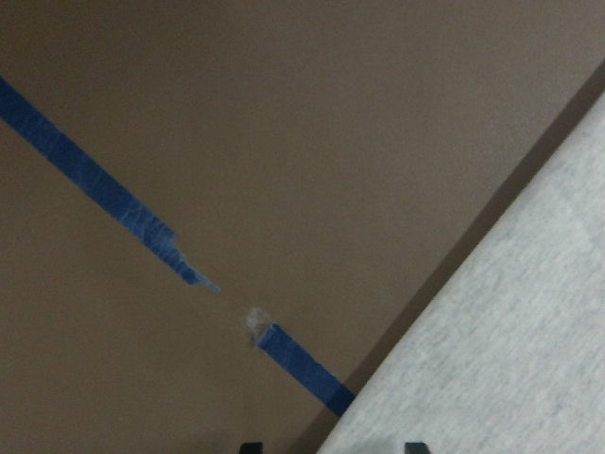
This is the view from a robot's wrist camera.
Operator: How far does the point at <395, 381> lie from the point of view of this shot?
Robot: About 6.4 inches from the camera.
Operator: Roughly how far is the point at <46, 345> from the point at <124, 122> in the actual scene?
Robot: Roughly 3.2 inches.
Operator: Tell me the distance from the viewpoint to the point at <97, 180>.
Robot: Estimated at 6.0 inches.
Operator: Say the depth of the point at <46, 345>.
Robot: 5.9 inches from the camera.
